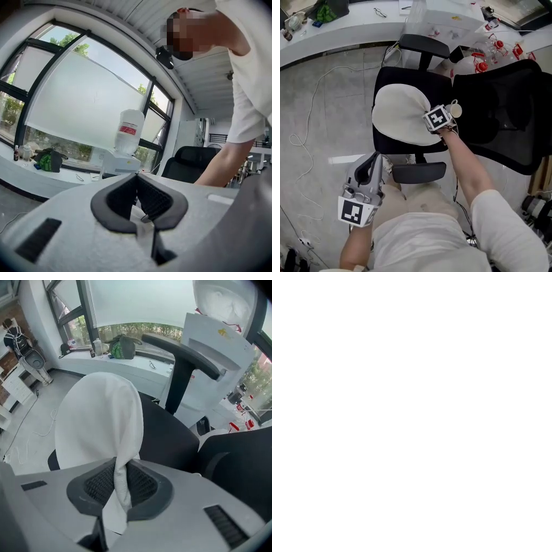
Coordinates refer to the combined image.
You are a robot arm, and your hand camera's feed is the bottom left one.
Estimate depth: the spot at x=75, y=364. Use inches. about 40.3 inches
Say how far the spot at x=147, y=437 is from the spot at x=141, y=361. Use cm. about 82.8 centimeters
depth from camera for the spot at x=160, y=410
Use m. about 0.363 meters
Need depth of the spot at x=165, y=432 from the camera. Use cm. about 32.6 centimeters
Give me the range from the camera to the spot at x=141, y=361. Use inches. about 31.9 inches
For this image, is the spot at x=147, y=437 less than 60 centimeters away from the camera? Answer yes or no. yes
